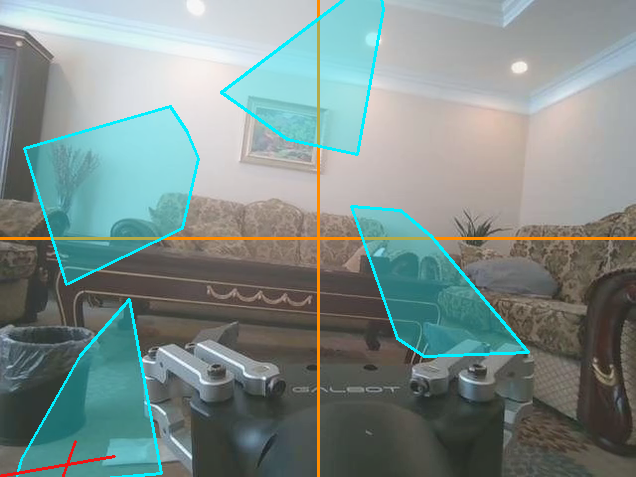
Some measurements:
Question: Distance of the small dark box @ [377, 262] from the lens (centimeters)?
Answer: 198 cm or so.

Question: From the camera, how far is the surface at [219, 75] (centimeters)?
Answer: Looks like 380 cm.

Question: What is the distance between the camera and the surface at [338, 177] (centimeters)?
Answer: About 395 cm from the camera.

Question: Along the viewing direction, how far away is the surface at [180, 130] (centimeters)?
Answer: Around 374 cm.

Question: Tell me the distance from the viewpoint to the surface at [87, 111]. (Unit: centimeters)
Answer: 362 cm or so.

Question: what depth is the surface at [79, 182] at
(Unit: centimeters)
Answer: Around 349 cm.

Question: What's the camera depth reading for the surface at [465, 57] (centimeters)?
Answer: About 362 cm from the camera.

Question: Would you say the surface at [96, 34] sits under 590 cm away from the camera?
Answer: yes

